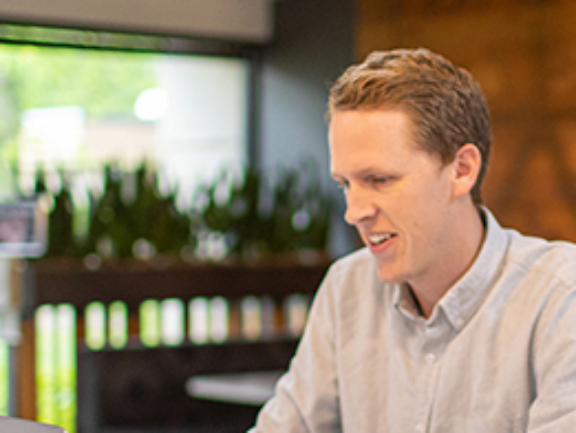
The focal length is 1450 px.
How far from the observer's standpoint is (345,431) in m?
2.25

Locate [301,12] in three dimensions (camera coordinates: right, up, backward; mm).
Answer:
(72, 1045, -7501)

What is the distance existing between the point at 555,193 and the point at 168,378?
1929 mm

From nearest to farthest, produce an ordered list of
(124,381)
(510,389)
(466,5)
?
(510,389) < (124,381) < (466,5)

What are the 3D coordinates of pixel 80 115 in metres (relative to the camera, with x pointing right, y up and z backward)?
(-1.01, 0.49, -7.31)

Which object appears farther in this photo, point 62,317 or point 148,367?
point 62,317

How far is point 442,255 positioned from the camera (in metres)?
2.08

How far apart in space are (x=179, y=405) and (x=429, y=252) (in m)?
3.84

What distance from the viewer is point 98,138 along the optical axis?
7.36 m

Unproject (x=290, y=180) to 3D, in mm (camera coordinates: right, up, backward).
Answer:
(14, 171, -6883)

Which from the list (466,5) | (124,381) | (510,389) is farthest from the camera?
(466,5)

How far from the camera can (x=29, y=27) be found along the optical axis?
7055mm

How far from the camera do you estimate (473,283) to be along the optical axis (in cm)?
206

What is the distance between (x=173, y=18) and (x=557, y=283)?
5.56m

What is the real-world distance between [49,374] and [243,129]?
1626 mm

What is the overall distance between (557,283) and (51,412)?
5294 mm

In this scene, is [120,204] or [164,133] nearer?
[120,204]

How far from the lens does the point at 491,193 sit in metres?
6.64

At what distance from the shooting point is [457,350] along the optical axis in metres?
2.06

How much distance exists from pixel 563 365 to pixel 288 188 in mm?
4939

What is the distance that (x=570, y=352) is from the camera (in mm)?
1904

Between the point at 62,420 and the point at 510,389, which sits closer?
the point at 510,389

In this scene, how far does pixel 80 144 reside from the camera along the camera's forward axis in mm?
7301
